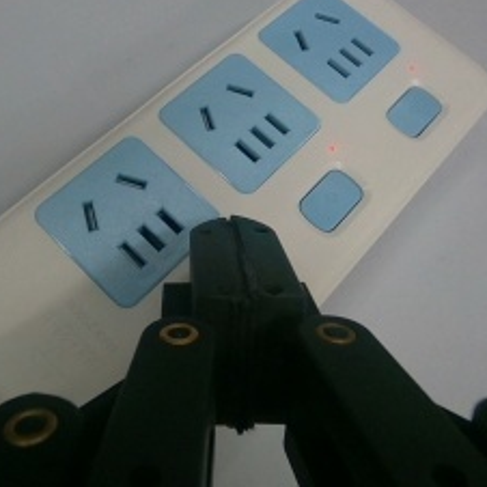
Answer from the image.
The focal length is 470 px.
**Interpolating halfway from the power strip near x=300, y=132 toward the small blue square button near x=414, y=110, is the new point to the right or left of where you started?**
right

**To drag the small blue square button near x=414, y=110 toward the middle of the image, which side of it do you hold, left or right?**
left

